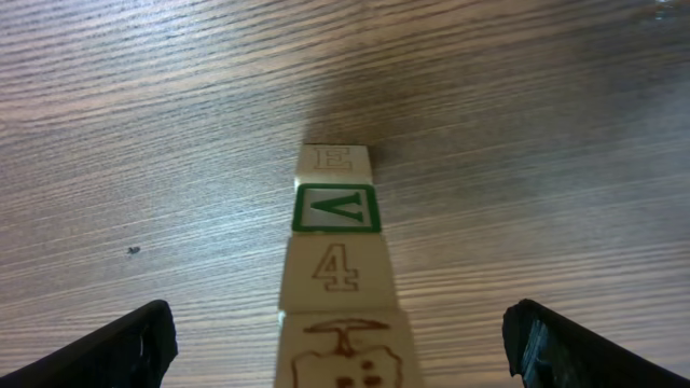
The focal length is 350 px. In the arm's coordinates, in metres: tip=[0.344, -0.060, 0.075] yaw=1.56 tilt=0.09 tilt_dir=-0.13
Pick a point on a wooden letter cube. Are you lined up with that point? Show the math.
Wooden letter cube: at (339, 273)
Where the gripper would land: (346, 172)
Error right in the image: about -0.001 m
Error up in the image: about 0.010 m (measured in the arm's xy plane; from this camera angle, the point appears below the landing spot)
Image right, in the arm's axes = (cos(yaw), sin(yaw)) = (cos(1.56), sin(1.56)) = (0.011, 1.000)
Image up, in the arm's axes = (-sin(yaw), cos(yaw)) = (-1.000, 0.011)
Move = error right * image right + error up * image up = -0.001 * (0.011, 1.000) + 0.010 * (-1.000, 0.011) = (-0.010, -0.001) m
New position = tip + move = (0.344, -0.060) + (-0.010, -0.001) = (0.334, -0.061) m
Distance to move = sqrt((-0.010)^2 + (-0.001)^2) = 0.010 m
Lined up (within 0.02 m)? 0.010 < 0.02, so yes
